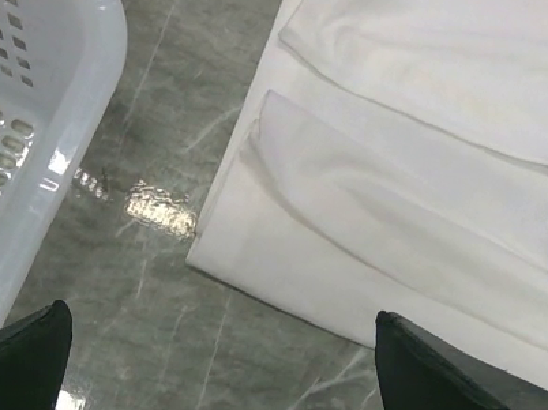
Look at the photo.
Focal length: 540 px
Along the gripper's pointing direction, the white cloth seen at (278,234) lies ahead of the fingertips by 112 mm.
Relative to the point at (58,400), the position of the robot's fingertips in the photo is higher.
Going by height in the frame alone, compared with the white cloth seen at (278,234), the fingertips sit lower.
